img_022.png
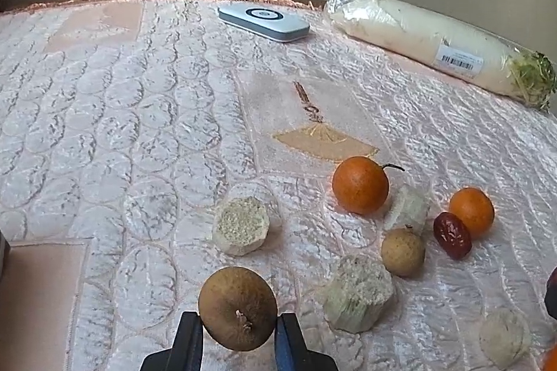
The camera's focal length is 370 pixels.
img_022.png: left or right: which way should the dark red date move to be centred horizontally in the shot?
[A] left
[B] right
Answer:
A
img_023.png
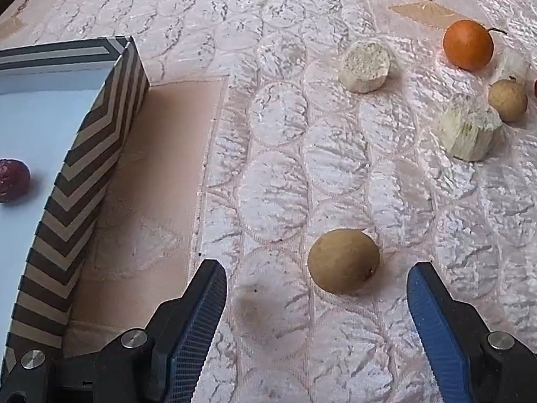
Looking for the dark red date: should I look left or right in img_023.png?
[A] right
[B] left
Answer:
B
